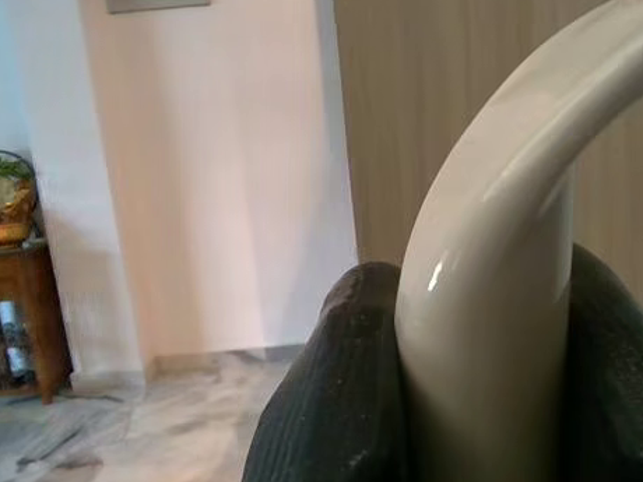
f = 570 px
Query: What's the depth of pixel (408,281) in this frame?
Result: 6.5cm
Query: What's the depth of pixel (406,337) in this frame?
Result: 6.6cm
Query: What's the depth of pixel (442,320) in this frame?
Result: 6.2cm
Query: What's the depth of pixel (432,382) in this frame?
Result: 6.5cm
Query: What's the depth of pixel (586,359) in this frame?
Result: 5.7cm
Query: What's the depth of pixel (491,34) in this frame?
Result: 57.2cm
